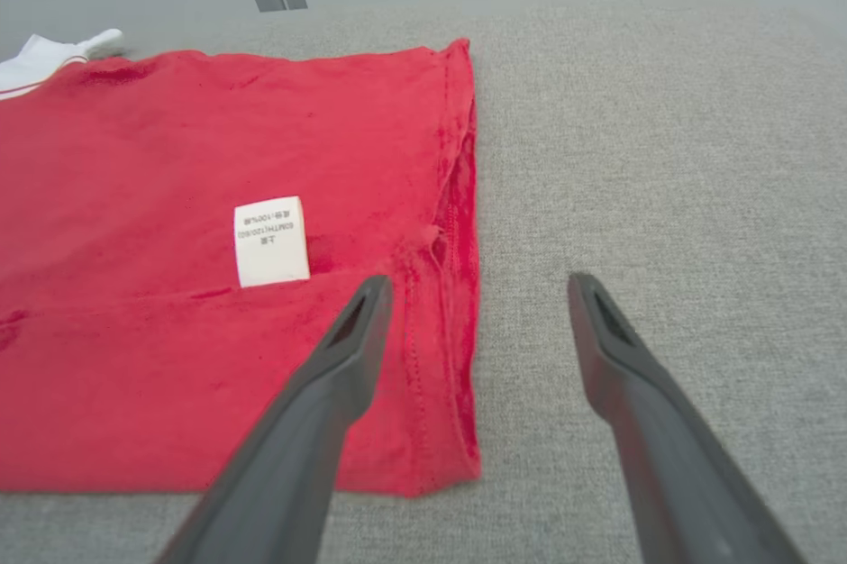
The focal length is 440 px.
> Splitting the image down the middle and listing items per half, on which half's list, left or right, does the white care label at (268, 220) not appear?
right
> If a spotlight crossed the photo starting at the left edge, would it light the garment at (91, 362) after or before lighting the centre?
before
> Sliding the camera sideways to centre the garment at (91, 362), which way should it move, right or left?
left
